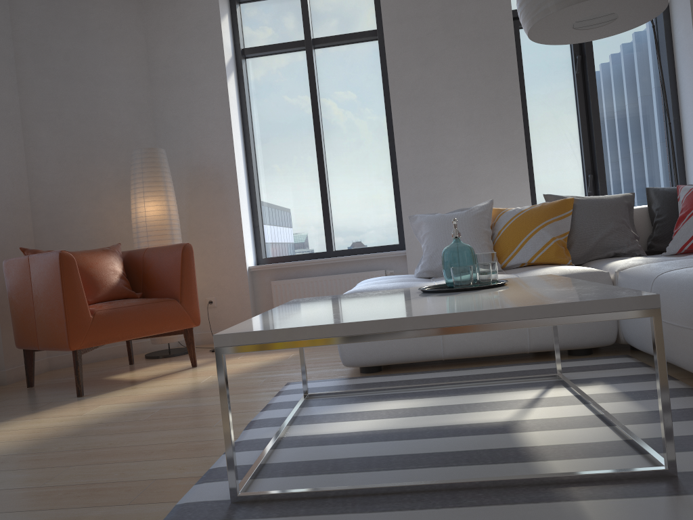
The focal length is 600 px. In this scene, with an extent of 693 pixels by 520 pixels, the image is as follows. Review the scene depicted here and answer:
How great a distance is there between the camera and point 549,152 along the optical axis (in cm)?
508

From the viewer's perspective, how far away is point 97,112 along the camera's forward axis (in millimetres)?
4671

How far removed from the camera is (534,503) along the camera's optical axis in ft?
4.44

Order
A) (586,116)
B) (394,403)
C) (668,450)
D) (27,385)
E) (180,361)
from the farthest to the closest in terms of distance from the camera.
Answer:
(586,116) → (180,361) → (27,385) → (394,403) → (668,450)

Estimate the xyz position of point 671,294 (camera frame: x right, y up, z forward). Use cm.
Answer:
(120, -13, 223)

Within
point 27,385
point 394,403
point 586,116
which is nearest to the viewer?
point 394,403

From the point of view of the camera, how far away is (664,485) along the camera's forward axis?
1.37 m

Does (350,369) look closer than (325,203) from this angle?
Yes

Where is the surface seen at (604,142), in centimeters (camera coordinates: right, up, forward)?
(216, 98, 503)

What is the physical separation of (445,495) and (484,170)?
3578 mm

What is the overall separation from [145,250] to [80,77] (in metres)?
1.61

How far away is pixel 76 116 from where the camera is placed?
4.57 m

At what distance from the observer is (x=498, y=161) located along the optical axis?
467 centimetres

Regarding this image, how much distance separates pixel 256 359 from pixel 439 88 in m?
2.52

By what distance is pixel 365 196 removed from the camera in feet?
17.2

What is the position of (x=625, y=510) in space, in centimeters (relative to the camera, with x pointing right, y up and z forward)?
(59, -53, 128)

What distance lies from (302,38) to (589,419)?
14.2ft

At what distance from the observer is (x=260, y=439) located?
2064 millimetres

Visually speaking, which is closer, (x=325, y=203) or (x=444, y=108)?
(x=444, y=108)

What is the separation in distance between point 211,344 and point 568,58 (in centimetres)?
380

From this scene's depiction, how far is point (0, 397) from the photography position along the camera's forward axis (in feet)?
11.3

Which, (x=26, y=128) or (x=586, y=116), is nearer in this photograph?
(x=26, y=128)

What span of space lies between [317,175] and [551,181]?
2.00 metres
